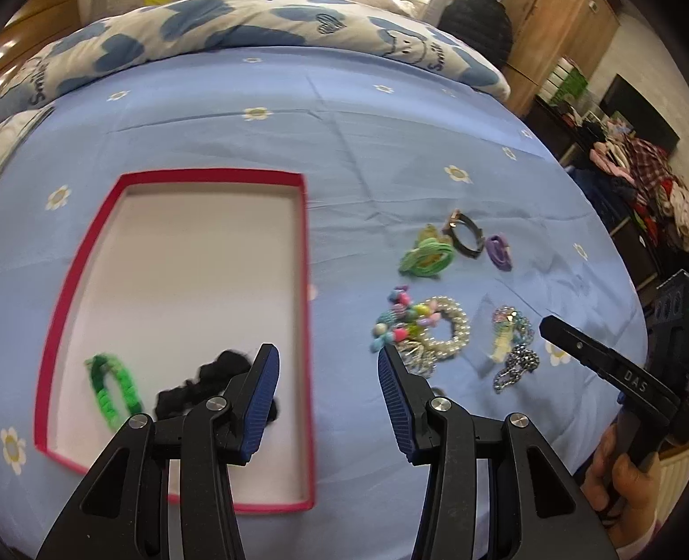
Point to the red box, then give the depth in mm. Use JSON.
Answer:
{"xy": [305, 274], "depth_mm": 205}

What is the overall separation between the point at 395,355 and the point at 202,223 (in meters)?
0.219

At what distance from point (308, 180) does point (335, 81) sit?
36.3cm

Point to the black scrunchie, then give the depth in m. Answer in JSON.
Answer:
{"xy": [207, 381], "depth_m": 0.154}

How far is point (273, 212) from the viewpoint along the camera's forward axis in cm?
26.1

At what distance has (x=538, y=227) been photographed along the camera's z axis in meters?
0.397

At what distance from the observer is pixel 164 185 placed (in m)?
0.240

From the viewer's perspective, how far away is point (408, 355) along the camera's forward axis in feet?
0.706

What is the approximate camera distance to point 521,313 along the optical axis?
26.6 centimetres

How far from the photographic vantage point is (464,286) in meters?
0.275

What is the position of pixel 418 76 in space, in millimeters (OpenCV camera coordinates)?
(244, -641, 673)

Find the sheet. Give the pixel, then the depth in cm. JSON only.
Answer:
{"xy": [251, 136], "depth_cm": 31.7}

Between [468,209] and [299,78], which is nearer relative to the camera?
[468,209]

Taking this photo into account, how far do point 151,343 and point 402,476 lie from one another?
0.696 feet

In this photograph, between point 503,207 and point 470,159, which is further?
point 470,159

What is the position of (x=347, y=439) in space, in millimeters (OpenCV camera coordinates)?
(3, 111, 170)

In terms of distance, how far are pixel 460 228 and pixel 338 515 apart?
1.086ft

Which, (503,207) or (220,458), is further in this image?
(503,207)

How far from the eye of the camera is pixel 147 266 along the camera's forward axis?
0.197 m

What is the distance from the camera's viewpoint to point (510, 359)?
0.795 ft

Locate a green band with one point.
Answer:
(114,385)
